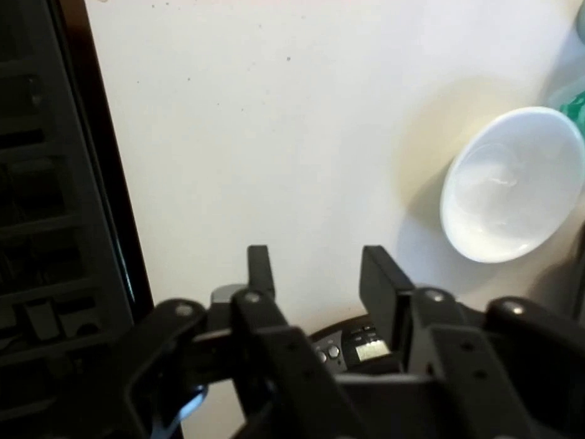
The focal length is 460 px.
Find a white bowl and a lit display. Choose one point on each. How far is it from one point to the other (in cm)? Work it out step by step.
White bowl: at (515, 185), depth ≈ 40.6 cm
Lit display: at (372, 350), depth ≈ 40.9 cm
Gap across the image ≈ 19.5 cm
Depth gap = 40.9 − 40.6 = 0.3 cm
Total distance = √(gap across the image² + depth gap²) = √(19.5² + 0.3²) = 19.5 cm
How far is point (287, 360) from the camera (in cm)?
9.2
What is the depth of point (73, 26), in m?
0.300
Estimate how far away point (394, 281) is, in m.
0.140
